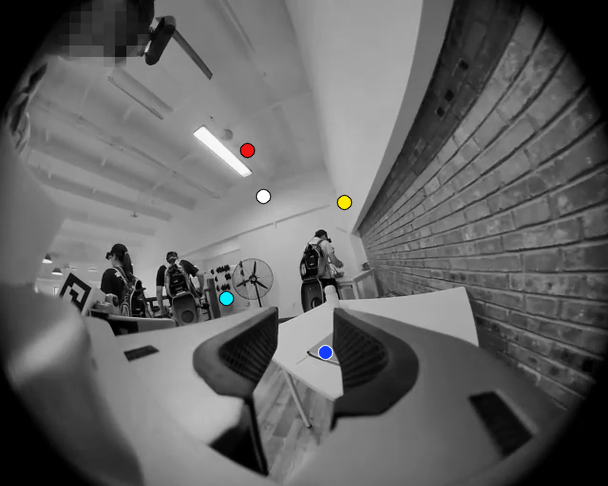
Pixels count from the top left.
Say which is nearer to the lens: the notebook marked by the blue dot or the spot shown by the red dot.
notebook marked by the blue dot
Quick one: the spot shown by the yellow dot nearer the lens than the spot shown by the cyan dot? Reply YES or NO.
YES
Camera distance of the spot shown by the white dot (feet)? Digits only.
10.8
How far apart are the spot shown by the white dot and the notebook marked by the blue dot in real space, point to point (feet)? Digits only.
11.2
